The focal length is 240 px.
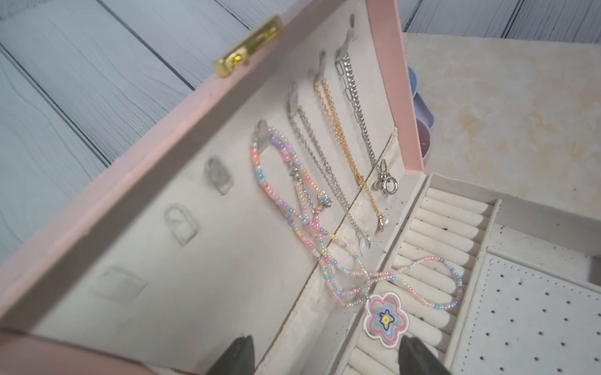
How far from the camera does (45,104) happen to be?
0.367 metres

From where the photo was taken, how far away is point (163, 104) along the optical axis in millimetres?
467

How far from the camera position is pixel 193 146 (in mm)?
98

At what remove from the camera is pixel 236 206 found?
120 millimetres

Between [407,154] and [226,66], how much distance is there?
0.743ft

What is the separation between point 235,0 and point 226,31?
57 millimetres

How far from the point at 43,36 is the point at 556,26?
2.746 feet

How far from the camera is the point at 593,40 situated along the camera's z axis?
425 mm

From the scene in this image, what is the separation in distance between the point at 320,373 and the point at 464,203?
0.727 feet

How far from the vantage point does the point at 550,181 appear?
0.273m

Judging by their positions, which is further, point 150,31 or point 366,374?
point 150,31

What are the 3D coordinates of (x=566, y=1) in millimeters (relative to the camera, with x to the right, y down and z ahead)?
(481, -315, 421)

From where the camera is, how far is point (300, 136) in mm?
147

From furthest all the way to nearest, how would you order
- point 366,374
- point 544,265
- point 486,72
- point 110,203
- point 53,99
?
point 486,72 > point 53,99 > point 544,265 > point 366,374 > point 110,203

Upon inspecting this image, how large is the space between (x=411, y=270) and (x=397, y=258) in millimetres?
18

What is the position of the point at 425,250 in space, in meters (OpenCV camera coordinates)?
(0.120, 0.057, 0.217)

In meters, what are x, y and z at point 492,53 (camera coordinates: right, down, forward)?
(0.365, -0.238, 0.447)

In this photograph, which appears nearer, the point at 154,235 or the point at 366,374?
the point at 154,235

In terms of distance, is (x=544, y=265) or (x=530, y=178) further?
(x=530, y=178)

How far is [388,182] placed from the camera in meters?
0.249

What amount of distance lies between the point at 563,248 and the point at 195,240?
1.138 ft

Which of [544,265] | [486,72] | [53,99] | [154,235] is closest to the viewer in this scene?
[154,235]

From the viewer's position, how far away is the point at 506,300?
0.699 ft
